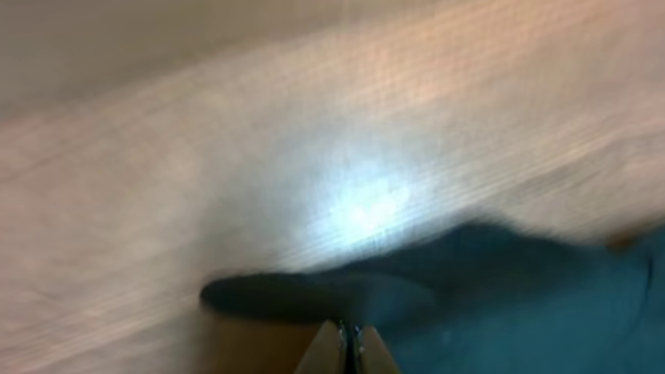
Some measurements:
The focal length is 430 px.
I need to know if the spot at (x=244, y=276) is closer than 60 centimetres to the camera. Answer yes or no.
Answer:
Yes.
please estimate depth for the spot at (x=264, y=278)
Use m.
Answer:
0.286 metres.
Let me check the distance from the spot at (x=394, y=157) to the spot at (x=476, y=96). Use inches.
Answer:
3.2 inches.
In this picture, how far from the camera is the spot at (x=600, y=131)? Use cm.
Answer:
32.3 centimetres.
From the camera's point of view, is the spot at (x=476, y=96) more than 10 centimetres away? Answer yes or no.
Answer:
Yes.
